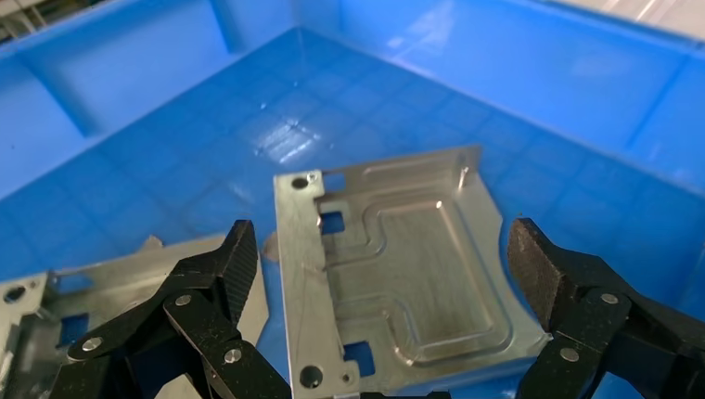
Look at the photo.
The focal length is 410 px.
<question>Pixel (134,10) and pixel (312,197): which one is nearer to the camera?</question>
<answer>pixel (312,197)</answer>
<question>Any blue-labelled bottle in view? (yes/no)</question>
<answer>No</answer>
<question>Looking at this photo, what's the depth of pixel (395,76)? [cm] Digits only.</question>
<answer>36.9</answer>
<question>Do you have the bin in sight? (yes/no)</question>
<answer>Yes</answer>
